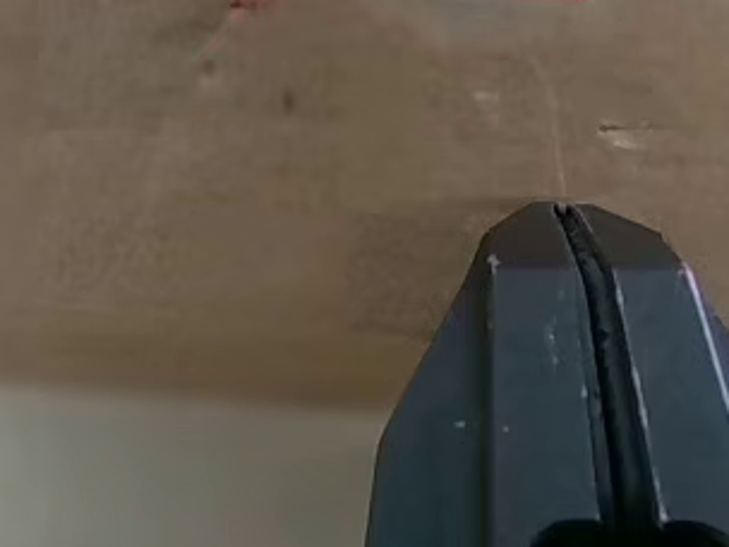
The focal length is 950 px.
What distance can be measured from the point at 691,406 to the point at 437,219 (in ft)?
0.139

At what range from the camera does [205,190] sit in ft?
0.328

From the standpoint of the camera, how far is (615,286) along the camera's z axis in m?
0.074

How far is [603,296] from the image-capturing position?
0.074 meters

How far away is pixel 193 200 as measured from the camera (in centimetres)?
10.0

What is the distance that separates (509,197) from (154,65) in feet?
0.133

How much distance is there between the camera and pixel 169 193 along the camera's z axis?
10.0 centimetres

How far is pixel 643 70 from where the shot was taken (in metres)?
0.106

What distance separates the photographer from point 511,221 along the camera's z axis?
3.59 inches

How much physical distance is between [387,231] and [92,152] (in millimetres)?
31

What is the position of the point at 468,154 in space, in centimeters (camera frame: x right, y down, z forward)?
(1.1, -1.3, 10.1)

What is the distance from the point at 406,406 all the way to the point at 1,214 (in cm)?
5.2

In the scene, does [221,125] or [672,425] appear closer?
[672,425]

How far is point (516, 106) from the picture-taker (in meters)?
0.103

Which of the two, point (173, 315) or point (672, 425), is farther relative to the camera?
point (173, 315)

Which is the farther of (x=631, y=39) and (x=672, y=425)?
(x=631, y=39)

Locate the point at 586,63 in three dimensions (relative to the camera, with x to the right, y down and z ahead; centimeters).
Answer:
(2.5, -2.4, 10.5)

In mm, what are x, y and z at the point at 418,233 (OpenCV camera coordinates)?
(6, -4, 99)

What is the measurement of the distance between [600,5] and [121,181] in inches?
2.24

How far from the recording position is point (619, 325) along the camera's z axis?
0.069m
